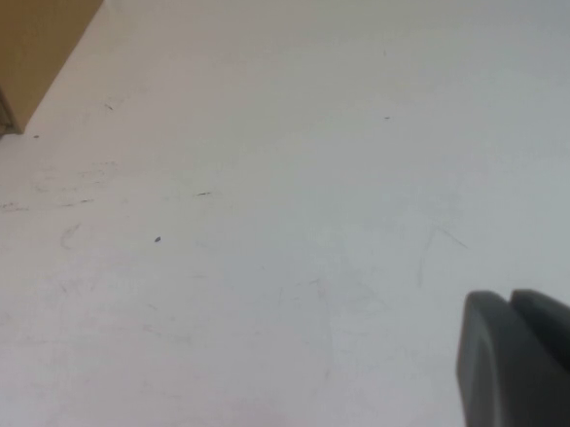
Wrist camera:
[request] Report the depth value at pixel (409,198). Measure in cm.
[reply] 35.6 cm
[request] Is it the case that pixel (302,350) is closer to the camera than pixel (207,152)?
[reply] Yes
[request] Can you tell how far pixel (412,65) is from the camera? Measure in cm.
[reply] 49.0 cm
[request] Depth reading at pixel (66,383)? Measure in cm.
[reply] 27.7 cm
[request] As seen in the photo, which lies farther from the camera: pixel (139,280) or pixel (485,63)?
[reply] Pixel (485,63)
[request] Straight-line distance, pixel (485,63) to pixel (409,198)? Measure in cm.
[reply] 18.4 cm
